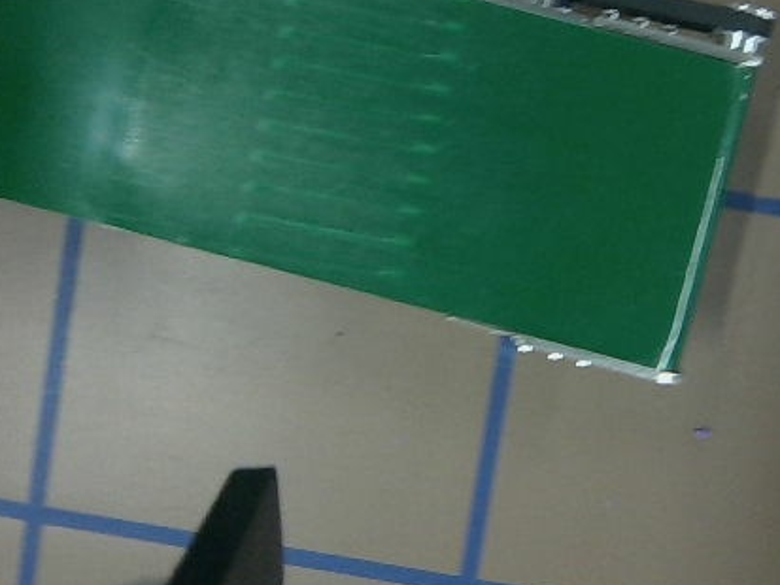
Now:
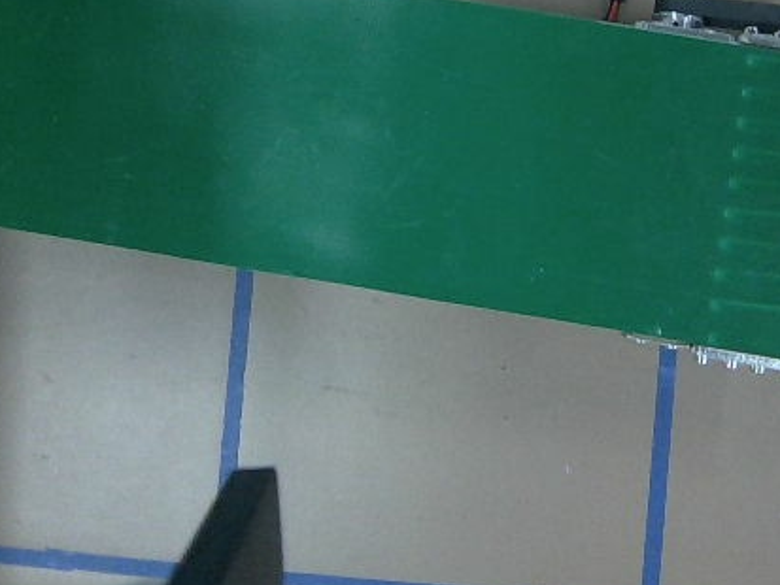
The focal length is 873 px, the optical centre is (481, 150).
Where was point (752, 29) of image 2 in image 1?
[611, 13]
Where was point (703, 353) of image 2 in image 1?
[529, 343]
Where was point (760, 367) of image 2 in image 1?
[583, 361]
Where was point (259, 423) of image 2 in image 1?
[83, 366]
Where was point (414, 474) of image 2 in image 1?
[239, 433]
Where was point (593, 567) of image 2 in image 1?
[413, 539]
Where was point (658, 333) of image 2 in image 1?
[488, 319]
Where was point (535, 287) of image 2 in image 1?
[358, 261]
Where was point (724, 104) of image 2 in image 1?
[573, 89]
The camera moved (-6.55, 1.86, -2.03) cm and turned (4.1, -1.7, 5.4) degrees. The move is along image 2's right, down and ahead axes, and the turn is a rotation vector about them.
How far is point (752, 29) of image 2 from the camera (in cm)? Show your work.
In image 1: (611, 13)
Lens distortion: small
With the camera's turn undone = (611, 13) rotated by (-4.1, 1.7, -5.4) degrees = (626, 63)
Shift in x = 626 - 752 = -126 px
Pixels from centre = 626 - 481 = 145 px
Depth = (focal length × move right - pixels from centre × move ahead) / shift = (873 × (-6.55) - 145 × (-2.03)) / (-126) = (-5718.15 - (-294.35)) / (-126) = -5423.8 / (-126) = 43.0 cm
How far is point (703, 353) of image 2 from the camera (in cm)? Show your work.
In image 1: (529, 343)
Lens distortion: small
With the camera's turn undone = (529, 343) rotated by (-4.1, 1.7, -5.4) degrees = (577, 403)
Shift in x = 577 - 703 = -126 px
Pixels from centre = 577 - 481 = 96 px
Depth = (focal length × move right - pixels from centre × move ahead) / shift = (873 × (-6.55) - 96 × (-2.03)) / (-126) = (-5718.15 - (-194.88)) / (-126) = -5523.27 / (-126) = 43.8 cm
